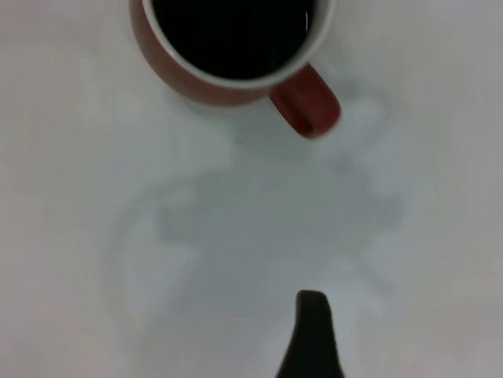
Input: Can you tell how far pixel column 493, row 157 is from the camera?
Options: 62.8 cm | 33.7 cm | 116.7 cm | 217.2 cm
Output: 33.7 cm
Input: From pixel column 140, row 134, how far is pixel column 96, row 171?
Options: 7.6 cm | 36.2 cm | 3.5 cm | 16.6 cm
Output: 3.5 cm
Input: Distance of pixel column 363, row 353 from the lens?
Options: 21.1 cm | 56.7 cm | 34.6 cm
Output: 34.6 cm
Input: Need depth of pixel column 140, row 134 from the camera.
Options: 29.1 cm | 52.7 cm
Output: 29.1 cm
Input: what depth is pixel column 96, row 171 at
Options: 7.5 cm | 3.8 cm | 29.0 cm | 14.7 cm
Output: 29.0 cm
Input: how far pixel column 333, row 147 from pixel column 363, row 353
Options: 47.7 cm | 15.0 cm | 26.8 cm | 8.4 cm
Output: 15.0 cm
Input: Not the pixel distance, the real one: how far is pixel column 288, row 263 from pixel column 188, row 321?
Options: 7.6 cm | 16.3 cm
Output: 7.6 cm
